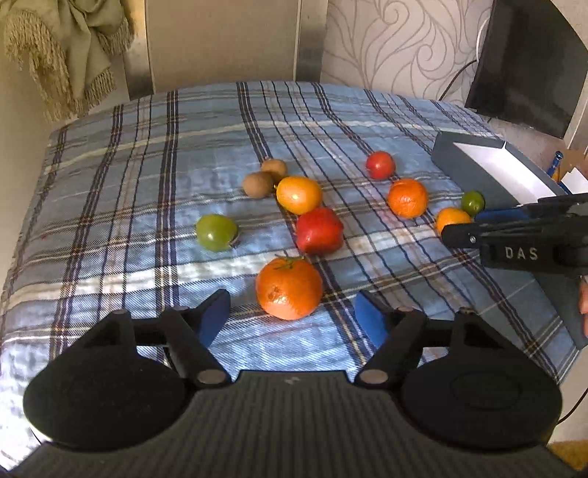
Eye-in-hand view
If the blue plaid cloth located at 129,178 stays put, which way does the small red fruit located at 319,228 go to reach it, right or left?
left
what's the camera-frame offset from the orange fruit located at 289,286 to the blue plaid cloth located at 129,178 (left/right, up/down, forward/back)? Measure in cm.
left 17.3 centimeters, up 8.6 centimeters and forward 10.6 centimeters
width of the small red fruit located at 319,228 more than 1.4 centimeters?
yes
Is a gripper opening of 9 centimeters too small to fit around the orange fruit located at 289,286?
no
